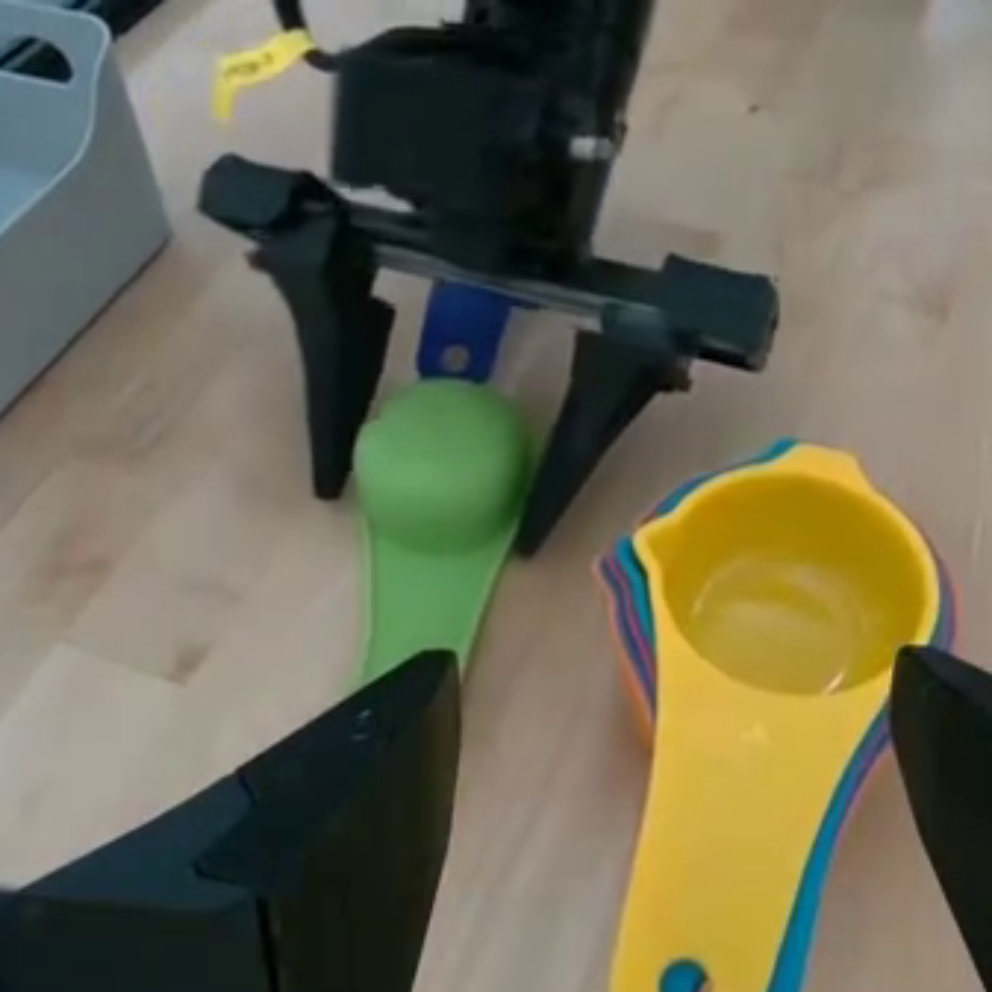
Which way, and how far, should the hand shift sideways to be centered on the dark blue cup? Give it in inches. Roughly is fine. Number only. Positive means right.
-2
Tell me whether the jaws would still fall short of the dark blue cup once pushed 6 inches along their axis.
Yes
